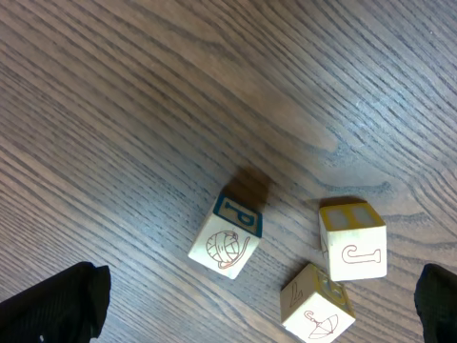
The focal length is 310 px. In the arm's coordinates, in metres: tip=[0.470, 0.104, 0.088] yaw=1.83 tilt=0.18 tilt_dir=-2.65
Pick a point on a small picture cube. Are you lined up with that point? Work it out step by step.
Small picture cube: at (351, 224)
Where the gripper would land: (255, 185)
Offset right in the picture ≈ 0.051 m
Offset up in the picture ≈ -0.011 m
Picture right, in the arm's axes = (cos(yaw), sin(yaw)) = (cos(1.83), sin(1.83)) = (-0.256, 0.967)
Picture up, in the arm's axes = (-sin(yaw), cos(yaw)) = (-0.967, -0.256)
Move = offset right × picture right + offset up × picture up = 0.051 × (-0.256, 0.967) + (-0.011) × (-0.967, -0.256) = (-0.002, 0.052) m
Target = tip + move = (0.470, 0.104) + (-0.002, 0.052) = (0.468, 0.156) m
Distance to move = √((-0.002)² + 0.052²) = 0.052 m
Lined up (within 0.02 m)? 0.052 ≥ 0.02, so no
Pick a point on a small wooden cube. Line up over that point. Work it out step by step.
Small wooden cube: at (227, 239)
Where the gripper would land: (255, 185)
Offset right in the picture ≈ -0.014 m
Offset up in the picture ≈ -0.020 m
Picture right, in the arm's axes = (cos(yaw), sin(yaw)) = (cos(1.83), sin(1.83)) = (-0.256, 0.967)
Picture up, in the arm's axes = (-sin(yaw), cos(yaw)) = (-0.967, -0.256)
Move = offset right × picture right + offset up × picture up = -0.014 × (-0.256, 0.967) + (-0.020) × (-0.967, -0.256) = (0.023, -0.008) m
Target = tip + move = (0.470, 0.104) + (0.023, -0.008) = (0.493, 0.096) m
Distance to move = √(0.023² + (-0.008)²) = 0.024 m
Already lined up (within 0.02 m)? 0.024 ≥ 0.02, so no
